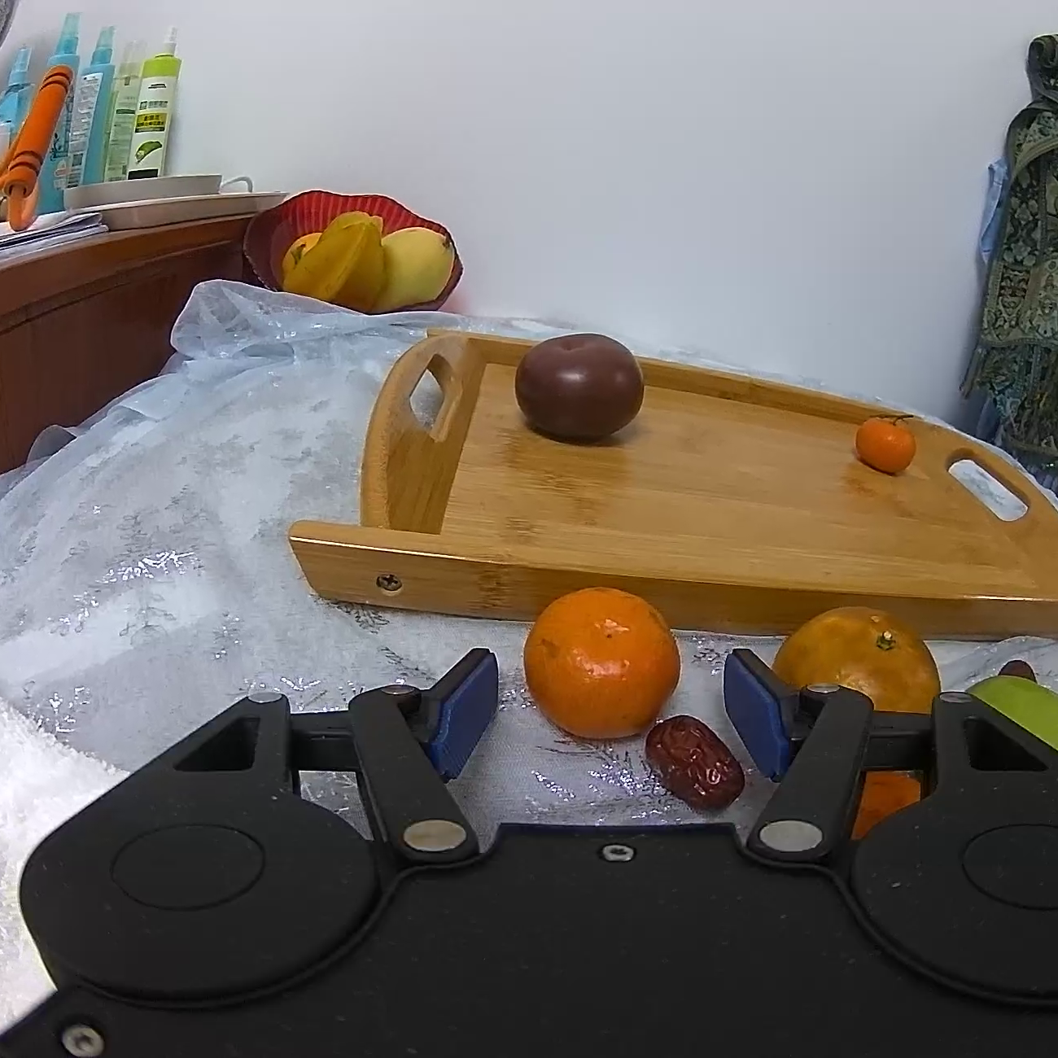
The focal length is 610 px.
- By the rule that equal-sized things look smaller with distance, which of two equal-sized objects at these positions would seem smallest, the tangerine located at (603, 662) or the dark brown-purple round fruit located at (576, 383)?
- The dark brown-purple round fruit
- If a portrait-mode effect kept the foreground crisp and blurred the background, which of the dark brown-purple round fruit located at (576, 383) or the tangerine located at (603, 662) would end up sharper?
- The tangerine
